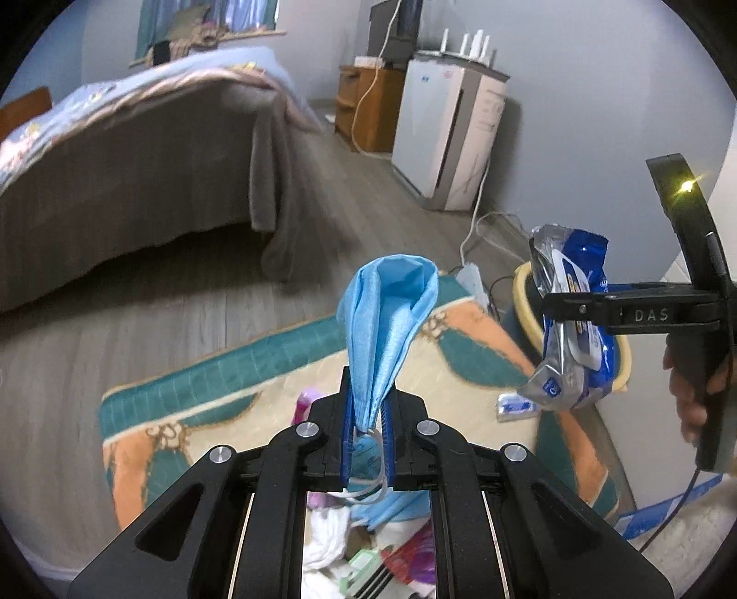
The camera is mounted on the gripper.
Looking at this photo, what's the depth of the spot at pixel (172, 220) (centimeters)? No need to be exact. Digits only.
51
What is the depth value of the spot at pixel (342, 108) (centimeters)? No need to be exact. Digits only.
140
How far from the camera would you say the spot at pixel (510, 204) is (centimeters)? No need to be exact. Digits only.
95
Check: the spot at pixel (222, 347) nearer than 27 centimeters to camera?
no
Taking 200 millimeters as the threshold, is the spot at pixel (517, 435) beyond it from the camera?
yes
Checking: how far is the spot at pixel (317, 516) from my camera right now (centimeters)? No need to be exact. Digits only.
18
